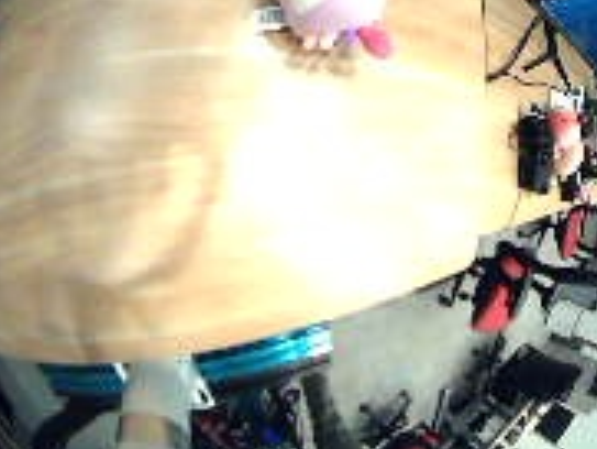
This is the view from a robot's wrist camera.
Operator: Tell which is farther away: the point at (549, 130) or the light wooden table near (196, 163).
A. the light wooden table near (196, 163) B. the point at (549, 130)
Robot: B.
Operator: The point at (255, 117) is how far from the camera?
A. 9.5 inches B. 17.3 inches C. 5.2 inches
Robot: A.
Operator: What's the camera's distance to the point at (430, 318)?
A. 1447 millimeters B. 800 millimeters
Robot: A.
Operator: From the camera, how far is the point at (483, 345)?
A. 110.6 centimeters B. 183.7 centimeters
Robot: B.
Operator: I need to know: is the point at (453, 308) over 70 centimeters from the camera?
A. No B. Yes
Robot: B.
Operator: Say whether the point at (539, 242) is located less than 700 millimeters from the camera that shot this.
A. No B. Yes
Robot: A.
